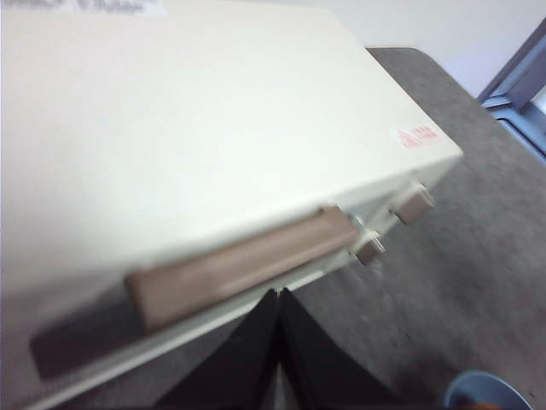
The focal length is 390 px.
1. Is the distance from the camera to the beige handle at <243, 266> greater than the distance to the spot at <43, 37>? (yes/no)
no
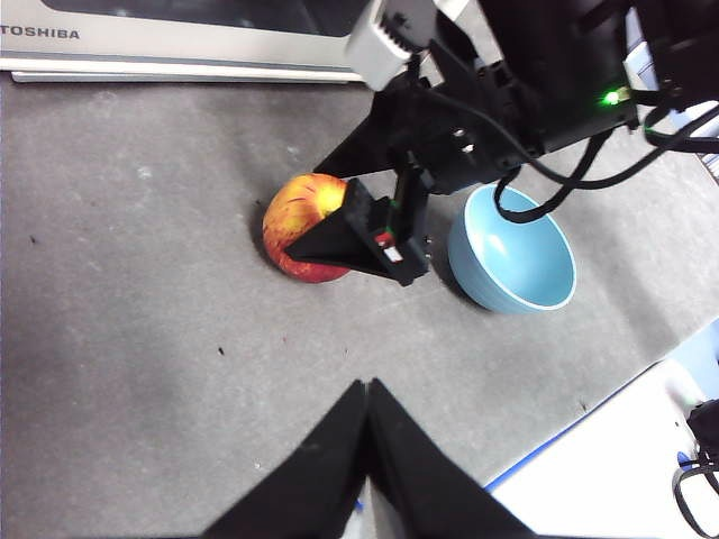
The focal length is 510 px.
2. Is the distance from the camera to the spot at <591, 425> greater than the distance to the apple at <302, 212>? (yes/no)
yes
